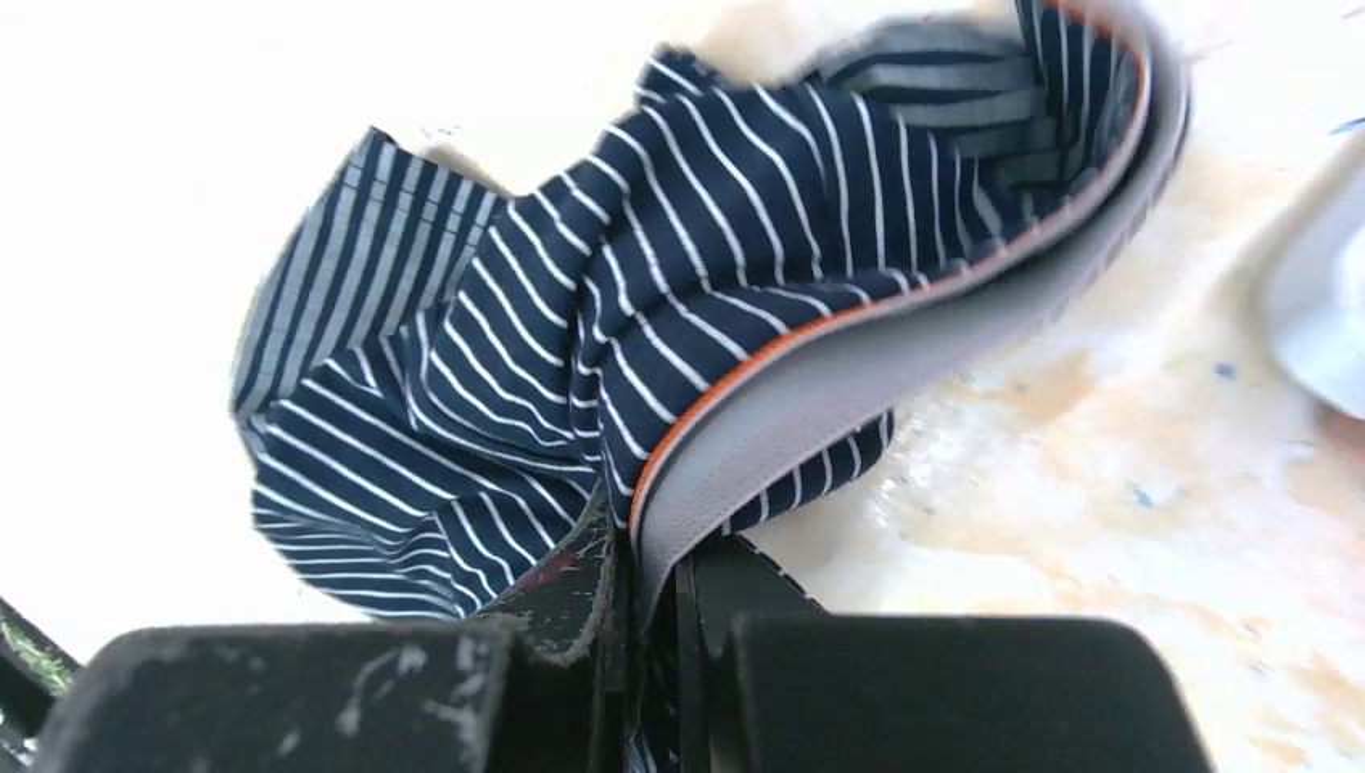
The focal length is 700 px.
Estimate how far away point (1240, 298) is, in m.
0.158
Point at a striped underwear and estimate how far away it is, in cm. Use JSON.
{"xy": [646, 337], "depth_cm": 13.3}
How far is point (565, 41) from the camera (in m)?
0.173
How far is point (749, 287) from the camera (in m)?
0.143
